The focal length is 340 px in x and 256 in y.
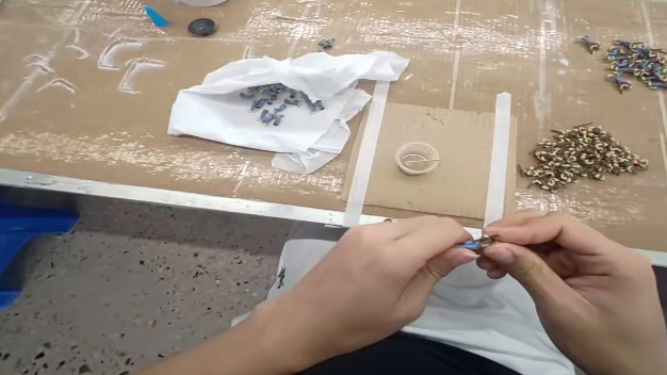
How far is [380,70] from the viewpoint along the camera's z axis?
13.07 inches

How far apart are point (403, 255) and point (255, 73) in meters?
0.258

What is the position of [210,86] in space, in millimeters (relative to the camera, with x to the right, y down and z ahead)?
(-127, -139, 343)

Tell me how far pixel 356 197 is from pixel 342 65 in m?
0.174

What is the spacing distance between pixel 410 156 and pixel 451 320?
0.796 ft

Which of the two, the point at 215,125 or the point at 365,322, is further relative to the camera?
the point at 215,125

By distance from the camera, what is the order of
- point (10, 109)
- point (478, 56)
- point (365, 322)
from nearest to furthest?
point (365, 322) → point (478, 56) → point (10, 109)

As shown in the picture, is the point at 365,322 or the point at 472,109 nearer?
the point at 365,322

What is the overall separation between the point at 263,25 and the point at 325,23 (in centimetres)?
7.8

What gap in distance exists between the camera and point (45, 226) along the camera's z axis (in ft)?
3.995

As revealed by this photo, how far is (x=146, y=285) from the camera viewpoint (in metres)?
1.135

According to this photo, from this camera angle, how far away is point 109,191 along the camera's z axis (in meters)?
0.371

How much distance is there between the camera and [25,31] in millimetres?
430

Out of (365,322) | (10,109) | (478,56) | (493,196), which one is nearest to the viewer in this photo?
(365,322)

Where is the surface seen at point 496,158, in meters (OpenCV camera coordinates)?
(0.164, -0.038, 0.323)

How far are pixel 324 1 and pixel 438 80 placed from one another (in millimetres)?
208

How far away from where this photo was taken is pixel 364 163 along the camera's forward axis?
0.337 meters

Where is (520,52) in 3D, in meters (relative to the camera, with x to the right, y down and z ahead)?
(0.215, -0.204, 0.344)

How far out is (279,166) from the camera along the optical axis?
351 millimetres

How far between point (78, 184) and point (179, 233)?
2.663 feet

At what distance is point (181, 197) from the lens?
0.358 m

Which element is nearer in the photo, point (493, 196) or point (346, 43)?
point (493, 196)

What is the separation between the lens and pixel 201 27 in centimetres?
39.7
